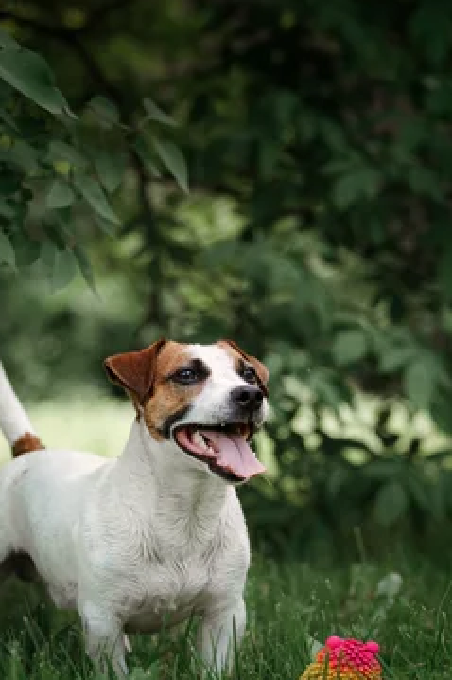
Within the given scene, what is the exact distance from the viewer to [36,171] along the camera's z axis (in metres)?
4.10

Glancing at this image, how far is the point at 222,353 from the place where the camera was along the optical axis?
11.8 ft

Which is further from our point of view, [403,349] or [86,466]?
[403,349]

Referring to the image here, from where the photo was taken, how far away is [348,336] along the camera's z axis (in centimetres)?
560

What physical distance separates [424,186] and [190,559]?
104 inches

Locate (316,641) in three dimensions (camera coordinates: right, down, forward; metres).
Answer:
(0.25, 0.82, 3.88)

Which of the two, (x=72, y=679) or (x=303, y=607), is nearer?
(x=72, y=679)

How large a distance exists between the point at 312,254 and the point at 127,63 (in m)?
2.33

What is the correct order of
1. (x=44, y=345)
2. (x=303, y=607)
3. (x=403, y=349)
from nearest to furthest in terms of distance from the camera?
(x=303, y=607), (x=403, y=349), (x=44, y=345)

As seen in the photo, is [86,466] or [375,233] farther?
[375,233]

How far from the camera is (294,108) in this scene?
232 inches

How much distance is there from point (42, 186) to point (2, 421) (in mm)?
762

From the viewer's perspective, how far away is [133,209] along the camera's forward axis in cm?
794

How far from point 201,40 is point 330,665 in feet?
18.9

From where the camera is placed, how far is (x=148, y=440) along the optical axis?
140 inches

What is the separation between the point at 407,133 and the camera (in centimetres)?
584

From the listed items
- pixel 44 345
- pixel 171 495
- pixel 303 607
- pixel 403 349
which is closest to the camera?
pixel 171 495

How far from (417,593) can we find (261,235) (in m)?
1.91

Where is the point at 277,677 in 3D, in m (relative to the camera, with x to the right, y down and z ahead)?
(0.13, 0.85, 3.56)

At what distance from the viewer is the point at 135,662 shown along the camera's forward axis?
3.65 meters

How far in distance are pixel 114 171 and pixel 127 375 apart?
76 cm

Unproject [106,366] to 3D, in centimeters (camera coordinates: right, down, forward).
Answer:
(-30, 7, 357)

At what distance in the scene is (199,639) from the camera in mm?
3727
